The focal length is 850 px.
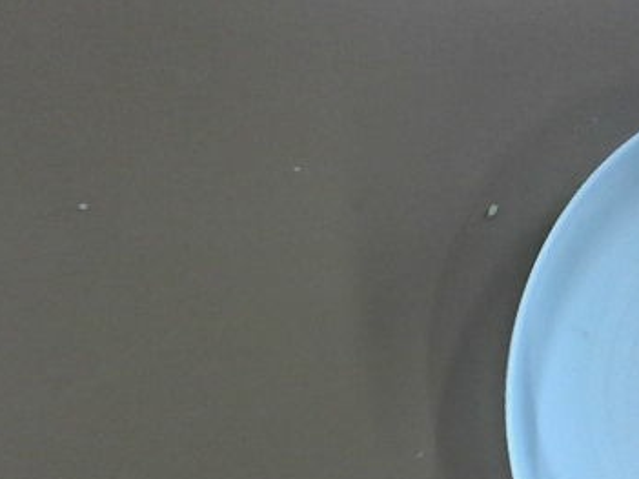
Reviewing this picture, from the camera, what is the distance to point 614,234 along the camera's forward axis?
0.866 feet

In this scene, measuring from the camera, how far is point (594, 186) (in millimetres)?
252

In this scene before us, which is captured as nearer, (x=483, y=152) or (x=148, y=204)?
(x=148, y=204)

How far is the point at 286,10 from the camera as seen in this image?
254mm

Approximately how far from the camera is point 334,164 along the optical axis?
9.97 inches

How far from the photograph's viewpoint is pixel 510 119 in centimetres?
26.5

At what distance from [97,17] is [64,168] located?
0.044 m

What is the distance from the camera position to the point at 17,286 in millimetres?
234

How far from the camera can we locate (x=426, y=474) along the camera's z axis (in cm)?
25.1

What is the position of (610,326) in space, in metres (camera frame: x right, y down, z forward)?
(0.092, 0.027, 0.264)

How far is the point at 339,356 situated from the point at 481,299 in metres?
0.048

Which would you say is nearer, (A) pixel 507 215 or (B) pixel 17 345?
(B) pixel 17 345

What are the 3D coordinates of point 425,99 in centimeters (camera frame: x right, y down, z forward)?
(3.2, -4.3, 26.0)

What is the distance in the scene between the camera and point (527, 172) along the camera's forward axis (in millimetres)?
265

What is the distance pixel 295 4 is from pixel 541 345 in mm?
126

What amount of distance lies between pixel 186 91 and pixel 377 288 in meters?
0.080

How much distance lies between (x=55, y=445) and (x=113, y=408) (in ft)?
0.060

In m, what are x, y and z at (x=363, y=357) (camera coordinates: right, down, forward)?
(0.013, 0.035, 0.250)

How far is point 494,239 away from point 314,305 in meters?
0.060

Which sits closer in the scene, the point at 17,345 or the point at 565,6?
the point at 17,345

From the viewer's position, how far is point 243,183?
0.248 meters
